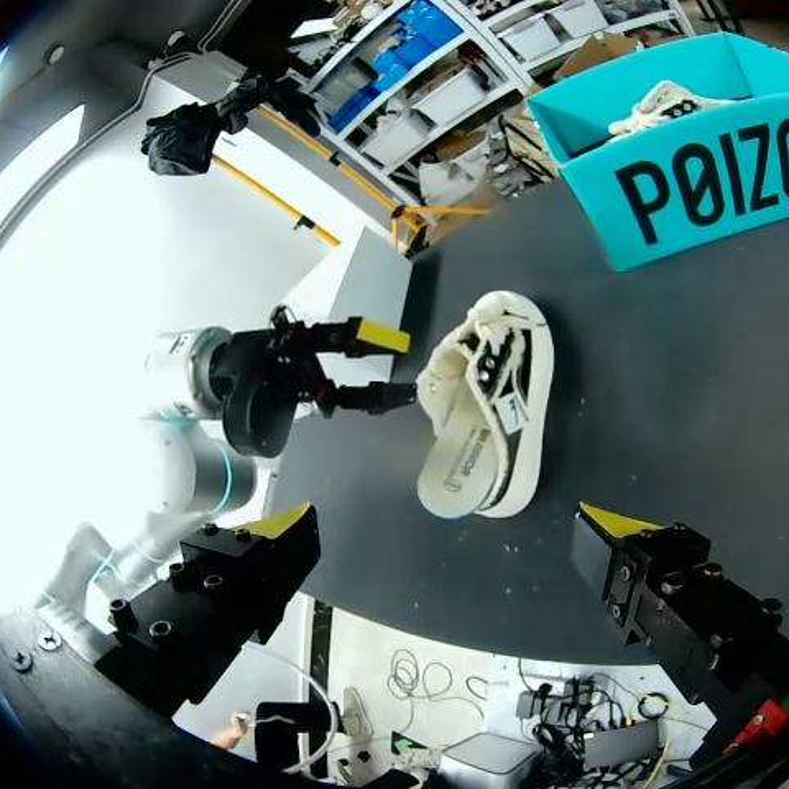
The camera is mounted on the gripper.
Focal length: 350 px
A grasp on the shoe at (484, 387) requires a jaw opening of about 0.12m.
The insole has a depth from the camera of 0.31m.
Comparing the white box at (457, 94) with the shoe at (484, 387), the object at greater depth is the white box.
